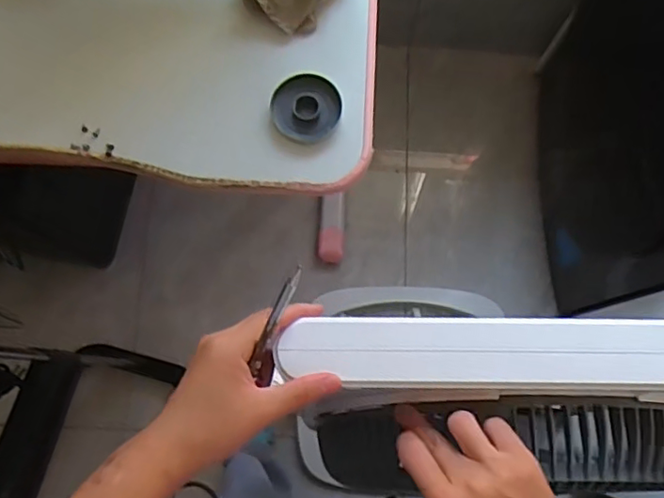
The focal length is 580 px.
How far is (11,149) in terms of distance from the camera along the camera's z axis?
670 mm

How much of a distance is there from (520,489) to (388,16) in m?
1.305

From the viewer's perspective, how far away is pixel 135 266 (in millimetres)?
1357

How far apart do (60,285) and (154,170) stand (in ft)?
2.480

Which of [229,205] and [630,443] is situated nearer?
[630,443]

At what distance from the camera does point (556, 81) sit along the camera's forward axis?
129.4 cm

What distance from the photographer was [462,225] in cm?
137.3

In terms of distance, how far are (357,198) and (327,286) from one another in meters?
0.217

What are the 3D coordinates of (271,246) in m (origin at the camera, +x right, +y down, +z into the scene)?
(-0.144, -0.006, 1.383)

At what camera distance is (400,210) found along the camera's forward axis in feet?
4.498

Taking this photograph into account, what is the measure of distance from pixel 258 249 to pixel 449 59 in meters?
0.654

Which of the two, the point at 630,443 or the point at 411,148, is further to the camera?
the point at 411,148

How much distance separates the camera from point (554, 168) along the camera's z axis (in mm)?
1312

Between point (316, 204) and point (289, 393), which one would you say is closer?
point (289, 393)

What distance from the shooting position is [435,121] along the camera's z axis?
1423 mm

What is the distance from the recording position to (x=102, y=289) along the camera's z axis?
132.1 cm

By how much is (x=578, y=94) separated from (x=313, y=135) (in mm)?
825

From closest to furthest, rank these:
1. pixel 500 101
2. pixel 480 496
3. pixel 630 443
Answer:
pixel 480 496 < pixel 630 443 < pixel 500 101

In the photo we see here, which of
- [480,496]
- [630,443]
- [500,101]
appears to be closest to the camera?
[480,496]

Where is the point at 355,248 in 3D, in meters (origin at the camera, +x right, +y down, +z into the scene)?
(0.053, -0.001, 1.348)

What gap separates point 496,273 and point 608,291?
0.251 meters

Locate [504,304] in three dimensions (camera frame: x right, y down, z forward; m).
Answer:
(0.393, 0.127, 1.322)

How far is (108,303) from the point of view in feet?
4.327
